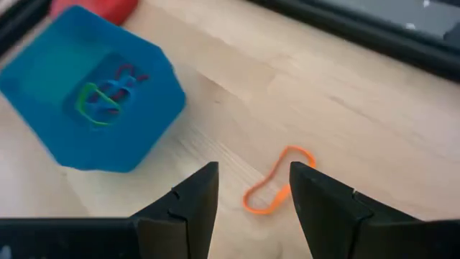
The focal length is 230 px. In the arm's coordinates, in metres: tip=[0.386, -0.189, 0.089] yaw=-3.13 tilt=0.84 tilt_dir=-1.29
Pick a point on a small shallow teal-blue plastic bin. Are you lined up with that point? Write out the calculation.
Small shallow teal-blue plastic bin: pixel (90, 86)
Going straight down, the gripper lands at: (277, 200)
Gap right in the image ≈ -0.229 m
Gap up in the image ≈ 0.151 m
Image right, in the arm's axes = (cos(yaw), sin(yaw)) = (cos(-3.13), sin(-3.13)) = (-1.000, -0.012)
Image up, in the arm's axes = (-sin(yaw), cos(yaw)) = (0.012, -1.000)
Move = gap right × image right + gap up × image up = -0.229 × (-1.000, -0.012) + 0.151 × (0.012, -1.000) = (0.231, -0.148) m
Goal = tip + move = (0.386, -0.189) + (0.231, -0.148) = (0.617, -0.337) m
Length of the move = √(0.231² + (-0.148)²) = 0.274 m
Lined up (within 0.02 m)? 0.274 ≥ 0.02, so no
